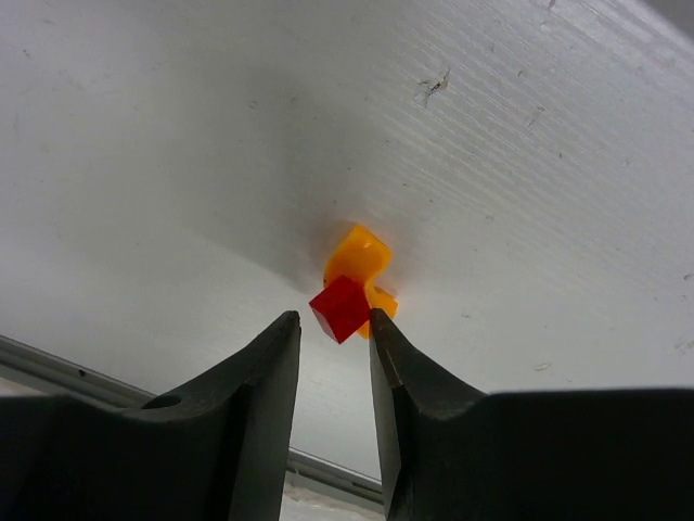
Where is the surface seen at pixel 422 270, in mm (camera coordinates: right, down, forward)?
(26, 3, 151)

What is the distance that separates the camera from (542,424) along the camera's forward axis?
3.2cm

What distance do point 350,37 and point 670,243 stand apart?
0.120 meters

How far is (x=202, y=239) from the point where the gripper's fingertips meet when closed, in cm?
5.4

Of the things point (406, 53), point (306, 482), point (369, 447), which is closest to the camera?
point (406, 53)

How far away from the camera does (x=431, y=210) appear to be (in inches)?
5.41

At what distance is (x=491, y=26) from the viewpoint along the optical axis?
10.7 centimetres

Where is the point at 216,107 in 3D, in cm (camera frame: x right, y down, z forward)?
(-3.8, -4.5, 12.3)

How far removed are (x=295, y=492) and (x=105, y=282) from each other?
159 millimetres

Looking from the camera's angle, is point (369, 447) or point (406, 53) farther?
point (369, 447)

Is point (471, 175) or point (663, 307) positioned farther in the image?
point (663, 307)

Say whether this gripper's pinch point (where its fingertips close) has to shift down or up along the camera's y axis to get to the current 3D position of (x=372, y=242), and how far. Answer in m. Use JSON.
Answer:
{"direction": "up", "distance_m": 0.026}

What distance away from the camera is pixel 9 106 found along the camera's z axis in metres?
0.128

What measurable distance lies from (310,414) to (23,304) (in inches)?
5.22

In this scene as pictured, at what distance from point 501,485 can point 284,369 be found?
0.088 m

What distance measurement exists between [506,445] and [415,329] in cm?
13.8

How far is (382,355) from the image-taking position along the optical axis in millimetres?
101

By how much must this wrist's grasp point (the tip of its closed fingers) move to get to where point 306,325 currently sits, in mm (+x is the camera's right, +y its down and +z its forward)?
(-12, 5, 22)

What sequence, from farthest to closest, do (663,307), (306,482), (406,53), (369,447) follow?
(306,482), (369,447), (663,307), (406,53)

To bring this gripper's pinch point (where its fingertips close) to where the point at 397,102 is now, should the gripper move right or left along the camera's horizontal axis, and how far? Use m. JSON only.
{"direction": "right", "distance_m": 0.019}

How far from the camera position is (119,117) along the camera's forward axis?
0.127 metres

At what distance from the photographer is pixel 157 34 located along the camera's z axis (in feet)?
0.371

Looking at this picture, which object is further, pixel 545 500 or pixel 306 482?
pixel 306 482

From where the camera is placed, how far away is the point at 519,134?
121 millimetres

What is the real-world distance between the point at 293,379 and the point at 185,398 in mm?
59

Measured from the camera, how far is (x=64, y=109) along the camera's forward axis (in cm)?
12.7

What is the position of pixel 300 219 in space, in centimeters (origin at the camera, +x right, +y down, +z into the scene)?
(-1.6, -1.5, 14.3)
